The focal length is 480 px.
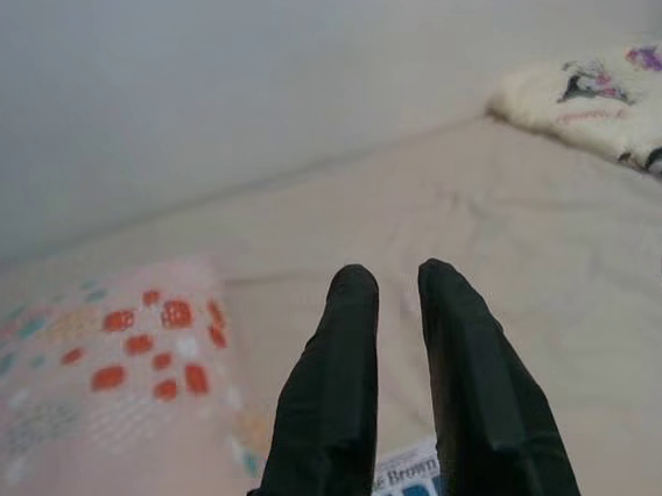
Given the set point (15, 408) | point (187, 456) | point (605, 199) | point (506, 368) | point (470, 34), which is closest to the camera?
point (506, 368)

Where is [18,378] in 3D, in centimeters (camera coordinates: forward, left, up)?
(48.6, 31.0, -13.0)

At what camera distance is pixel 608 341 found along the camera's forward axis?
1.929 ft

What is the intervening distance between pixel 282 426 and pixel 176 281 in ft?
1.789

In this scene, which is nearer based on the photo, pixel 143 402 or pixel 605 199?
pixel 143 402

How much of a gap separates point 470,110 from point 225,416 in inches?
36.14

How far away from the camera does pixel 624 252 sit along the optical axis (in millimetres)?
718

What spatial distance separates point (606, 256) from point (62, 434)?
0.731 meters

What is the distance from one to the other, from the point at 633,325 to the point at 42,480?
660 mm

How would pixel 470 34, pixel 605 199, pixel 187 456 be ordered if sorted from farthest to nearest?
1. pixel 470 34
2. pixel 605 199
3. pixel 187 456

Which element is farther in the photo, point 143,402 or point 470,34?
point 470,34

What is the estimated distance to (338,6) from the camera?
85.8 cm

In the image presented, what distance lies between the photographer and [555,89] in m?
1.103

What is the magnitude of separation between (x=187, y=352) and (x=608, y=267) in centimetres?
60.1

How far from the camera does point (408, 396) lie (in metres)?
0.560

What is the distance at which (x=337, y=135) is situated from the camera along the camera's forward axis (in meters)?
0.986

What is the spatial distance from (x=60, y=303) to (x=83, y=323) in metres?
0.081

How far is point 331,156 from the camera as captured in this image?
1007 millimetres

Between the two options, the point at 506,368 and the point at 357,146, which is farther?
the point at 357,146

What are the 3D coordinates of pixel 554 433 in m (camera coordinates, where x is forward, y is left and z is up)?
(0.064, -0.030, -0.025)

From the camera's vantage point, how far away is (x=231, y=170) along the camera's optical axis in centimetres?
93.2

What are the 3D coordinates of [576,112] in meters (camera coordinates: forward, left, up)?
(1.022, -0.540, 0.299)

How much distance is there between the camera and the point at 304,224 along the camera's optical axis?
0.877m
